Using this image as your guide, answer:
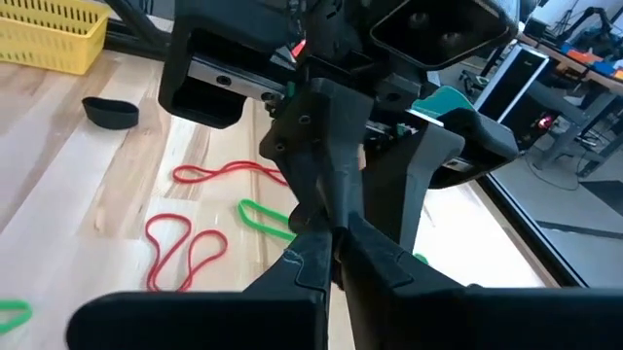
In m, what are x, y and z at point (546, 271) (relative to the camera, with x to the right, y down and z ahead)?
(0.283, 0.117, 0.373)

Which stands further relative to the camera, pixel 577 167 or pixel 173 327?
pixel 577 167

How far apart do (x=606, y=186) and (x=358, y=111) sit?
387.7cm

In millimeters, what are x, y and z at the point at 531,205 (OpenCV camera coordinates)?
(1541, 223, 2179)

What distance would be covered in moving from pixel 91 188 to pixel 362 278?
0.913ft

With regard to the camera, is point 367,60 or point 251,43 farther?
point 367,60

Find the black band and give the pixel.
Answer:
(321, 208)

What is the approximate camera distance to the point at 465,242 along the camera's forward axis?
37.0 cm

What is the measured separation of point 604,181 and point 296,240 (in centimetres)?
402.5

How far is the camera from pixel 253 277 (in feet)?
0.832

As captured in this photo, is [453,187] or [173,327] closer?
[173,327]

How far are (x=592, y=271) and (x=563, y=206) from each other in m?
0.651

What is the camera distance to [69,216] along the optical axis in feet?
0.799

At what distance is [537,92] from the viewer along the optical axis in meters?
2.698

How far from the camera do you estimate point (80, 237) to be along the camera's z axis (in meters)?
0.234

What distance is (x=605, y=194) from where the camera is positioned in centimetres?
272.0

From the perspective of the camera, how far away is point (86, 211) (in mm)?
252

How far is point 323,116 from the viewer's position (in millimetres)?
128
